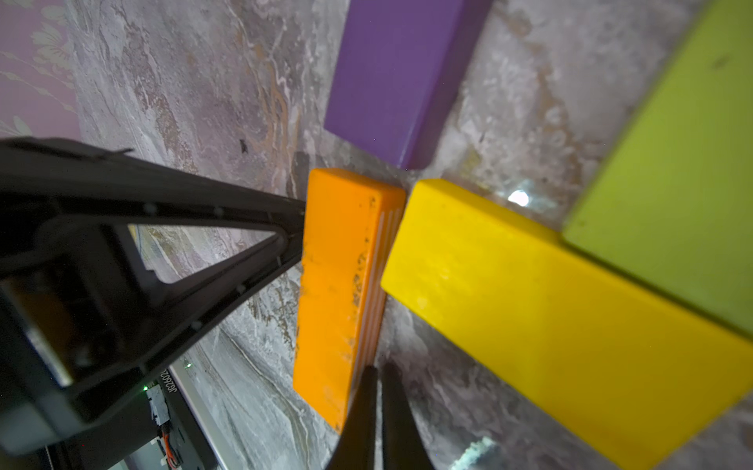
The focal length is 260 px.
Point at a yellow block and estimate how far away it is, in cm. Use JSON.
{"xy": [623, 364], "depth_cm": 4.6}
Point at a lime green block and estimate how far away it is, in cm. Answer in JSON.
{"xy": [662, 216], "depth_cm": 4.0}
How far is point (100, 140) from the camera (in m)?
0.265
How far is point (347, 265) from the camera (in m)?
0.080
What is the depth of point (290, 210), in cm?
8.9
